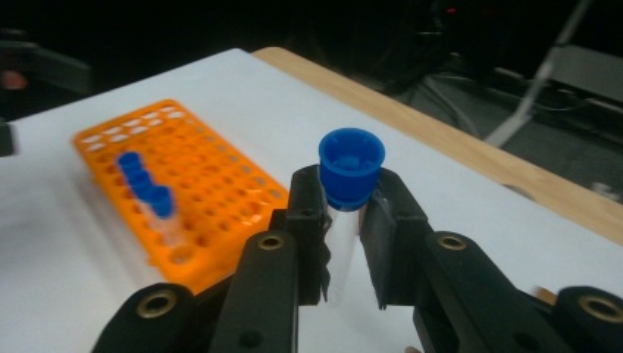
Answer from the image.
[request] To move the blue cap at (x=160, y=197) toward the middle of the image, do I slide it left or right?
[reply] right
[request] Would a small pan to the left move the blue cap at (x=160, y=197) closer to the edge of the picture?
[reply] no
